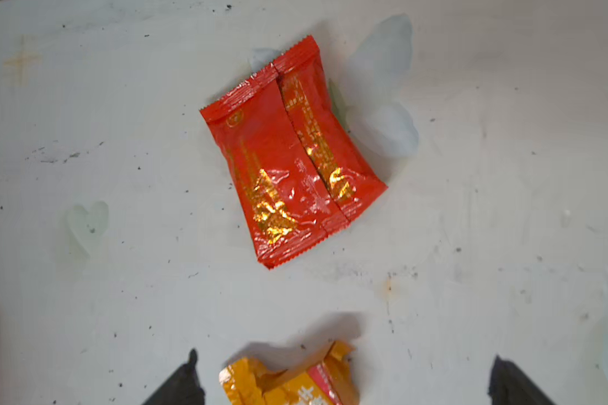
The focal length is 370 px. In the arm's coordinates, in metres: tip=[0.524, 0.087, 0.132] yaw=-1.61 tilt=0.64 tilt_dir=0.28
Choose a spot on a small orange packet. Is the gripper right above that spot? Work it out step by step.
Small orange packet: pixel (295, 404)
Where the gripper would land: (390, 297)
Gap right in the picture ≈ -0.048 m
Gap up in the picture ≈ -0.048 m
Picture right, in the arm's axes = (cos(yaw), sin(yaw)) = (cos(-1.61), sin(-1.61)) = (-0.039, -0.999)
Picture up, in the arm's axes = (-sin(yaw), cos(yaw)) = (0.999, -0.039)
Move = gap right * picture right + gap up * picture up = -0.048 * (-0.039, -0.999) + (-0.048) * (0.999, -0.039) = (-0.046, 0.050) m
Target = tip + move = (0.524, 0.087) + (-0.046, 0.050) = (0.478, 0.137) m
Distance to move = sqrt((-0.046)^2 + 0.050^2) = 0.068 m
Lined up (within 0.02 m)? 0.068 >= 0.02, so no
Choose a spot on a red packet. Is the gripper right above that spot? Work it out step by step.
Red packet: pixel (291, 211)
Where the gripper would land: (390, 297)
Gap right in the picture ≈ -0.053 m
Gap up in the picture ≈ 0.045 m
Picture right, in the arm's axes = (cos(yaw), sin(yaw)) = (cos(-1.61), sin(-1.61)) = (-0.039, -0.999)
Picture up, in the arm's axes = (-sin(yaw), cos(yaw)) = (0.999, -0.039)
Move = gap right * picture right + gap up * picture up = -0.053 * (-0.039, -0.999) + 0.045 * (0.999, -0.039) = (0.047, 0.051) m
Target = tip + move = (0.524, 0.087) + (0.047, 0.051) = (0.571, 0.138) m
Distance to move = sqrt(0.047^2 + 0.051^2) = 0.069 m
Lined up (within 0.02 m)? 0.069 >= 0.02, so no
